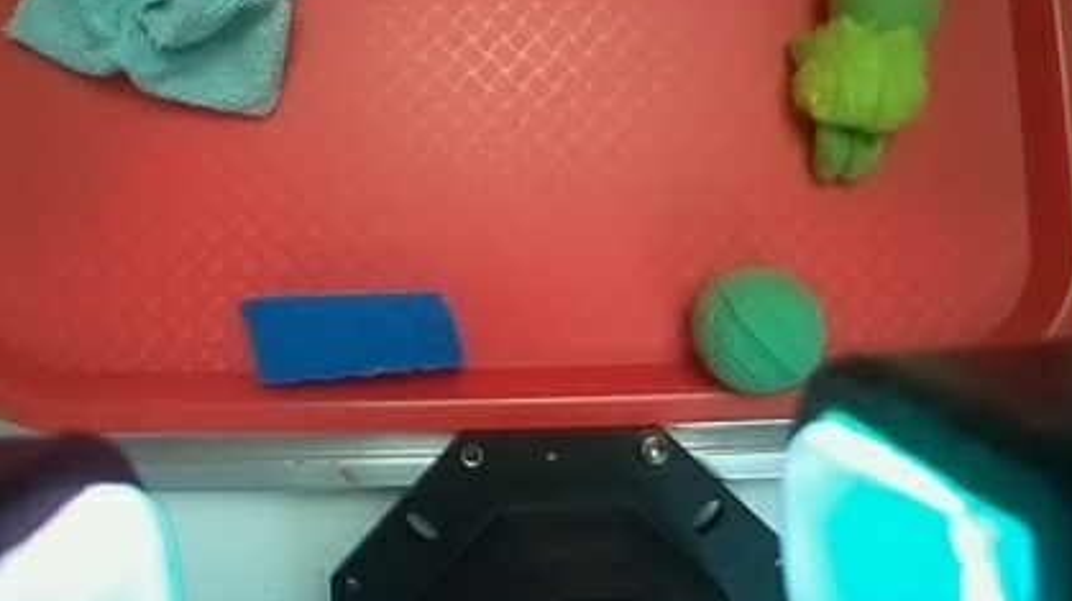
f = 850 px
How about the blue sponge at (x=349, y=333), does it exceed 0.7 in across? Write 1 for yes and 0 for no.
1
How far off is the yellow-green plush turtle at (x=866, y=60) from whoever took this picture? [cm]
approx. 27.1 cm
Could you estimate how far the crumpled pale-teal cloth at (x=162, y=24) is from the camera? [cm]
approx. 29.0 cm
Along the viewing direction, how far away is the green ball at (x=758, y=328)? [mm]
approx. 257 mm
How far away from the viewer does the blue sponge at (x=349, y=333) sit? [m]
approx. 0.281 m
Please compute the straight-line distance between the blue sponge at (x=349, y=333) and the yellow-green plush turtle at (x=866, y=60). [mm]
approx. 192 mm
